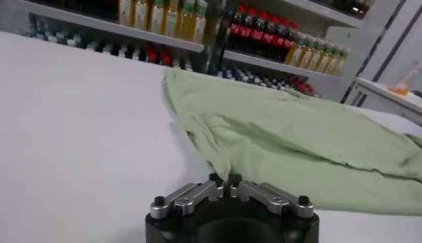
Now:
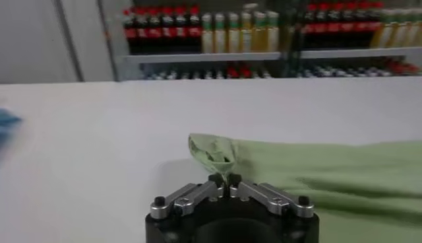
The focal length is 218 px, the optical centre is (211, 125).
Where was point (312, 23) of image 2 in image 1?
[238, 24]
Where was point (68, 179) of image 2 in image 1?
out of view
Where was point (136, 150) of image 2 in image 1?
out of view
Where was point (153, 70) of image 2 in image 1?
[48, 27]
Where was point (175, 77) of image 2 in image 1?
[79, 44]
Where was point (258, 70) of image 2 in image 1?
[181, 59]
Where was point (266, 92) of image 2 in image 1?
[161, 84]
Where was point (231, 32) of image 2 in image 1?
[154, 7]
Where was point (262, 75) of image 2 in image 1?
[184, 66]
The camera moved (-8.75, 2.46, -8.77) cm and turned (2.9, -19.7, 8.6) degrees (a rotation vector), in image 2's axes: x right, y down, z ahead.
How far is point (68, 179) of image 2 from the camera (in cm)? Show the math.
Same point in image 1: out of view, so can't triangulate
Depth ~ 27.2 cm
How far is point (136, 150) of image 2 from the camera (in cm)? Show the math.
Same point in image 1: out of view, so can't triangulate
Depth ~ 32.0 cm
